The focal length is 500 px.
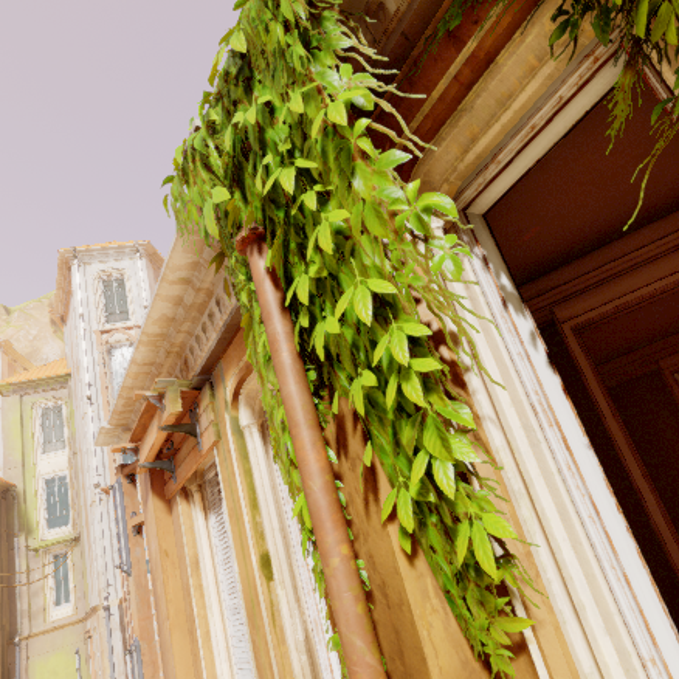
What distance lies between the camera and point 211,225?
3.16 metres

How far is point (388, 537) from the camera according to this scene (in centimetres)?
230

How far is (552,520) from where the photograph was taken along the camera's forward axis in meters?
2.08

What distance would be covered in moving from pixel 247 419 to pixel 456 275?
3.42m

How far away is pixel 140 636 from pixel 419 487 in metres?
6.91

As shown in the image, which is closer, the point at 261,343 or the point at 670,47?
the point at 670,47

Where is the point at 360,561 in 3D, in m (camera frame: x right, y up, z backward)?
(0.11, -1.07, -2.35)

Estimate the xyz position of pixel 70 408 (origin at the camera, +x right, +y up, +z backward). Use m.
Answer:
(-13.93, -3.69, -27.50)

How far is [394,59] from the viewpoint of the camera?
8.73 feet

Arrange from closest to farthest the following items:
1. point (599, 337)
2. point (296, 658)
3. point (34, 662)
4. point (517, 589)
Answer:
1. point (517, 589)
2. point (296, 658)
3. point (599, 337)
4. point (34, 662)

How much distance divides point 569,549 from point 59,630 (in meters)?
27.6

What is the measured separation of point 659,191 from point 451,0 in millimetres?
3252

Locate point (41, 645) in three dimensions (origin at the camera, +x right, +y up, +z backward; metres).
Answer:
(-12.91, -13.44, -22.64)

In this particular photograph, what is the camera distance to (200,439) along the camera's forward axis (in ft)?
18.6

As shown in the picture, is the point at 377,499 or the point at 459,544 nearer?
the point at 459,544

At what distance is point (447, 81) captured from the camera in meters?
2.45

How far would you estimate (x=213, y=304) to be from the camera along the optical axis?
4851 mm

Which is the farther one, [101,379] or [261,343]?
[101,379]

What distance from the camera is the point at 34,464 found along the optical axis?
26.4 m

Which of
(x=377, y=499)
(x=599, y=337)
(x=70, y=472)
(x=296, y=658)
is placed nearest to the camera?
(x=377, y=499)

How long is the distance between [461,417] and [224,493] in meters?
3.82

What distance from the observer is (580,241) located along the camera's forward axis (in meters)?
4.98

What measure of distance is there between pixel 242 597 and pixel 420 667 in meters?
3.17
